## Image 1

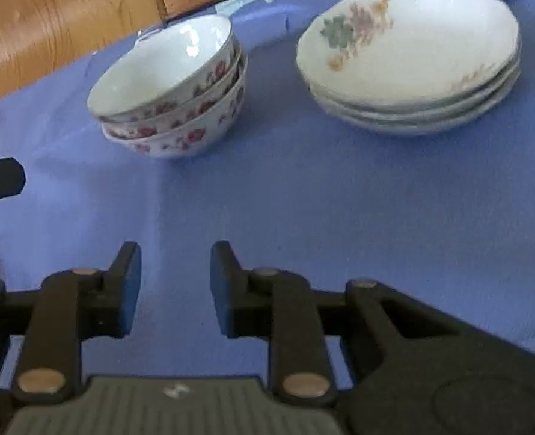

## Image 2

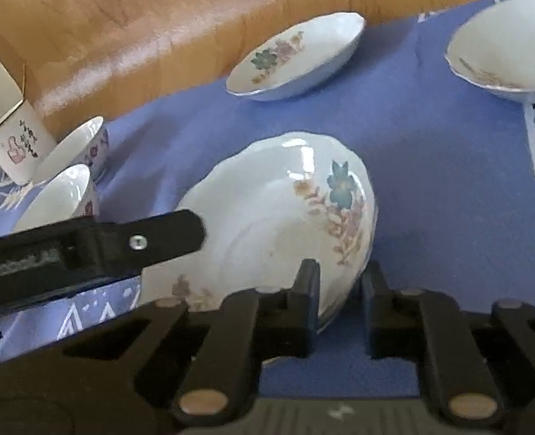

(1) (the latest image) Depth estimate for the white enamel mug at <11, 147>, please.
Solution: Estimated at 0.515 meters.
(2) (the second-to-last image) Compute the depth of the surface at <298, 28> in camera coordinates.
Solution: It's roughly 0.289 meters from the lens.
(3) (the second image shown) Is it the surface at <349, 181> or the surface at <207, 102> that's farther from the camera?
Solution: The farther one is the surface at <207, 102>.
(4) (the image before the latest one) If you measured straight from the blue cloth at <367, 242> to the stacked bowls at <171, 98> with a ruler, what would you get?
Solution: They're about 0.110 meters apart.
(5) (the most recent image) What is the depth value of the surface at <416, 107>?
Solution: It's 0.231 meters away.
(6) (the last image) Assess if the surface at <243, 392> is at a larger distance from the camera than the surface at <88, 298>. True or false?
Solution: False
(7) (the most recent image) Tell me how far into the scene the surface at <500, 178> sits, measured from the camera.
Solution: Roughly 0.167 meters.
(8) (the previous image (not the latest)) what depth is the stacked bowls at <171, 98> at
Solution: It's roughly 0.201 meters from the lens.
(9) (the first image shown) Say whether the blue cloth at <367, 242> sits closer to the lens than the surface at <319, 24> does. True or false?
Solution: True
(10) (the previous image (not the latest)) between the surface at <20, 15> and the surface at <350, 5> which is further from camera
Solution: the surface at <20, 15>
